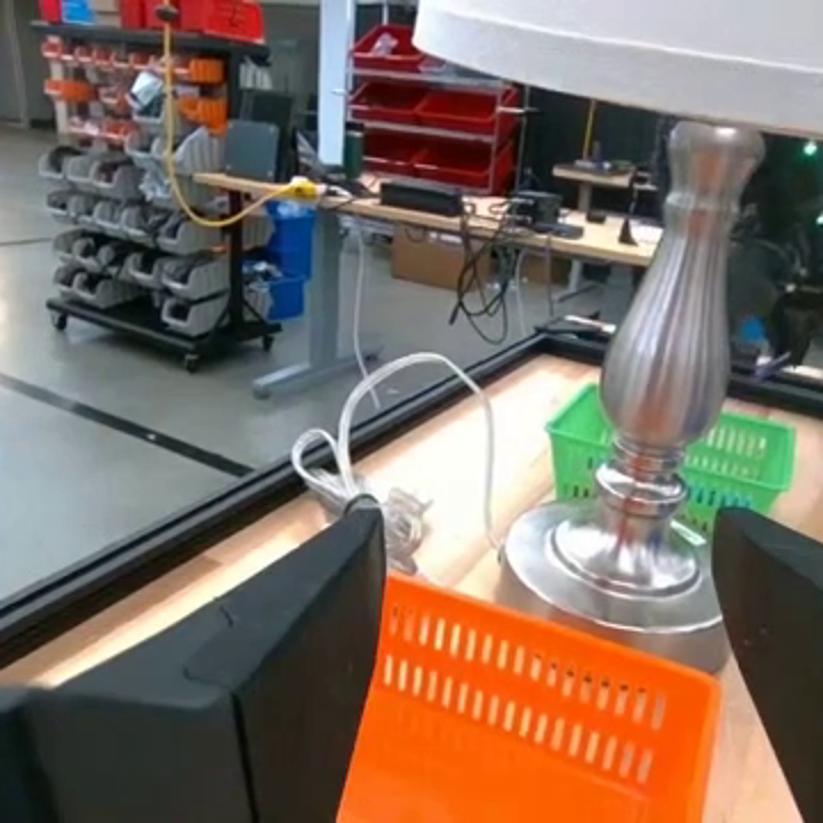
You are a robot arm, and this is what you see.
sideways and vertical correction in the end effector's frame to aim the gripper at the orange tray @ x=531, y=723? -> right by 0.7 cm / down by 16.1 cm
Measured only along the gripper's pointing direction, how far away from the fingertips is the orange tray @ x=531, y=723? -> 14.1 cm
